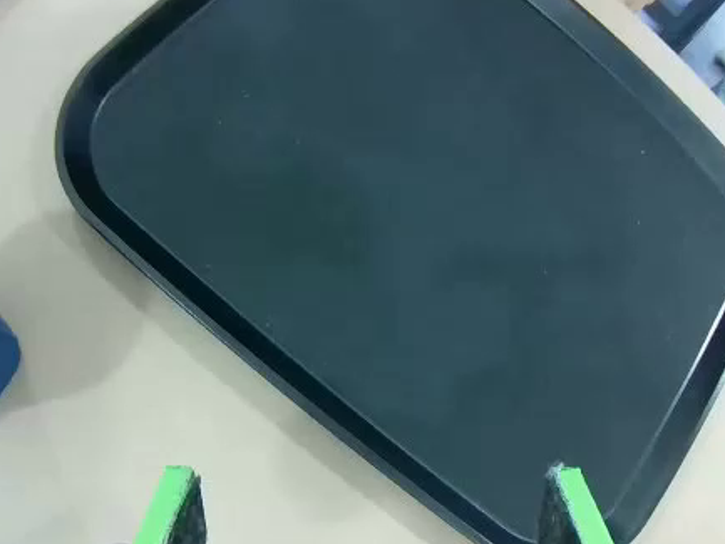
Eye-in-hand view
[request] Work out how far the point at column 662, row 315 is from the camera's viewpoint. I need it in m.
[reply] ~0.296 m.
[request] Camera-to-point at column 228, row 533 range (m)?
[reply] ~0.238 m.
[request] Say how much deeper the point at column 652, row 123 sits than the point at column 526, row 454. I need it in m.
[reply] ~0.054 m.
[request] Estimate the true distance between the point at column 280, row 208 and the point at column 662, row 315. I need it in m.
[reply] ~0.205 m.
